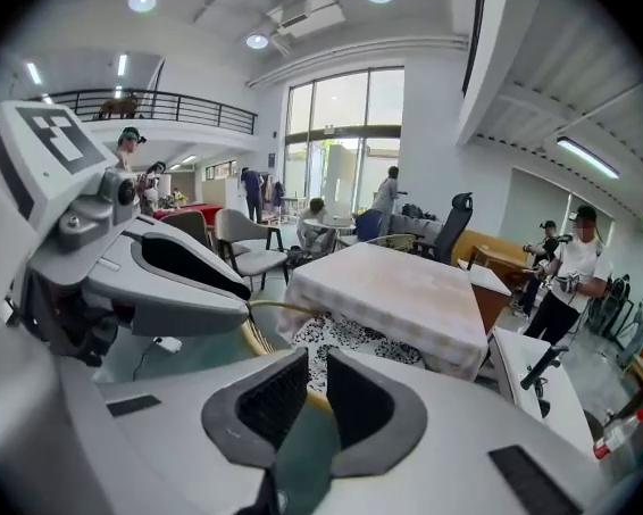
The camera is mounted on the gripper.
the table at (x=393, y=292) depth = 52.0 cm
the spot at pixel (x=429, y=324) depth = 37.7 cm
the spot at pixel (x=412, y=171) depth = 316.6 cm
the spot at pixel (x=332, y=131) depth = 399.1 cm
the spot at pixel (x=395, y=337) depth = 41.1 cm
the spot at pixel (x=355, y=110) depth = 355.6 cm
